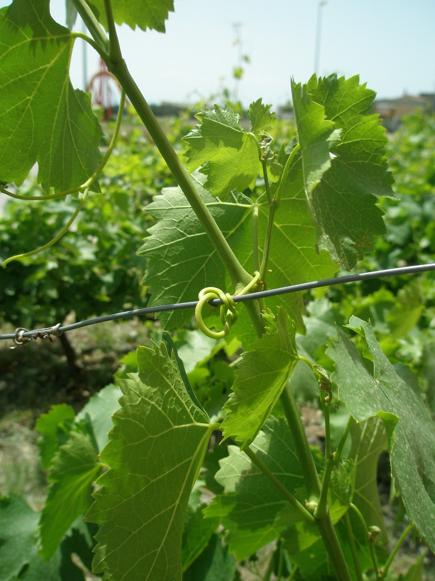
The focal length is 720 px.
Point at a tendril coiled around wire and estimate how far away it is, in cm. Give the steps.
Position in the image: (226, 304)
Edges: (199, 329), (257, 271)
Size in the image = sqrt((257 - 199)^2 + (329 - 271)^2) = 82 px
Real size: about 3.8 cm
Depth = focal length * real size / size in the image = 720 * 3.8 / 82 = 33.4 cm
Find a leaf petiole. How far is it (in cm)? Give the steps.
Position in the image: (280, 486)
Edges: (245, 447), (314, 524)
Size in the image = sqrt((314 - 245)^2 + (524 - 447)^2) = 103 px
Real size: about 5.0 cm
Depth = focal length * real size / size in the image = 720 * 5.0 / 103 = 35.0 cm
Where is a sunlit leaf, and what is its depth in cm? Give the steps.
Position in the image: (260, 381)
Edges: (235, 441), (288, 317)
Size in the image = sqrt((288 - 235)^2 + (441 - 317)^2) = 135 px
Real size: about 5.8 cm
Depth = focal length * real size / size in the image = 720 * 5.8 / 135 = 30.9 cm
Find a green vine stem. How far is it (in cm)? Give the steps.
Position in the image: (274, 208)
Edges: (261, 278), (298, 143)
Size in the image = sqrt((298 - 261)^2 + (278 - 143)^2) = 140 px
Real size: about 6.6 cm
Depth = focal length * real size / size in the image = 720 * 6.6 / 140 = 33.9 cm
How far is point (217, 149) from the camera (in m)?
0.359
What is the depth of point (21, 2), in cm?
34.2
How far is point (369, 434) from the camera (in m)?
0.433
